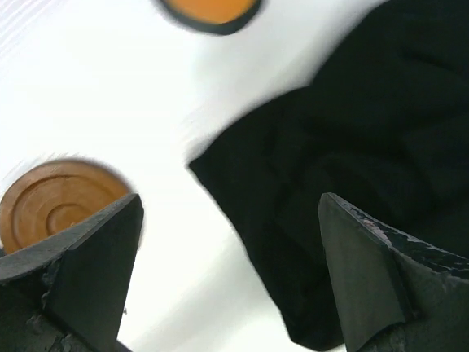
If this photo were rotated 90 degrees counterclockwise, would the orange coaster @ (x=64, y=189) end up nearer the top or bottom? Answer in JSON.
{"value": "bottom"}
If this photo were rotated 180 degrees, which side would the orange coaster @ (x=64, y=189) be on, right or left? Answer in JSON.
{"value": "right"}
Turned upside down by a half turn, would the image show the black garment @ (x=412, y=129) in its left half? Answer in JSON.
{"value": "yes"}
